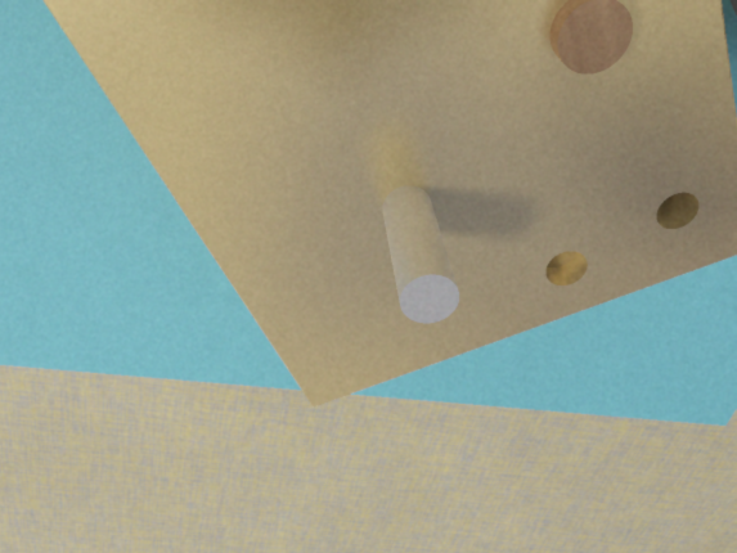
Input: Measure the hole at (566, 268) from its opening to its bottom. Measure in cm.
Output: 0.9 cm.
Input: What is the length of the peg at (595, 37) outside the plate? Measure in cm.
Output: 0.6 cm.
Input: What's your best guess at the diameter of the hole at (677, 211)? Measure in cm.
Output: 1.1 cm.
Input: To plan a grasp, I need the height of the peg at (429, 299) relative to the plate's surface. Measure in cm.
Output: 4.1 cm.
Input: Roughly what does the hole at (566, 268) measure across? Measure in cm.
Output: 1.1 cm.
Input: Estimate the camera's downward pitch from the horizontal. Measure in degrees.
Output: 56 degrees.
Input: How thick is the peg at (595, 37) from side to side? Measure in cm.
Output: 1.6 cm.
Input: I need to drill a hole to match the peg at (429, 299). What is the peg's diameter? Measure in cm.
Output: 1.3 cm.
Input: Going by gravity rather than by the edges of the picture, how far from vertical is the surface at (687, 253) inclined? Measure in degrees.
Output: 90 degrees.
